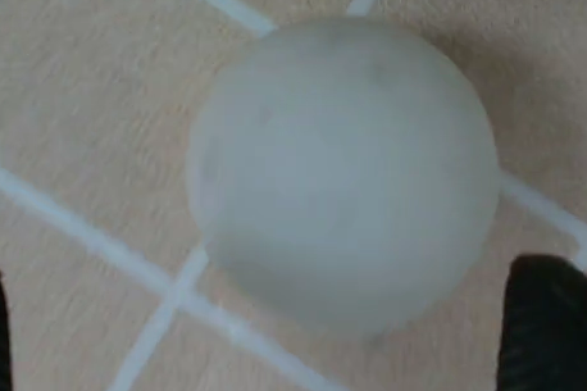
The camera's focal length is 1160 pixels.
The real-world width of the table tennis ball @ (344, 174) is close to 0.040 m.
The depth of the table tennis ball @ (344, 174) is 0.139 m.
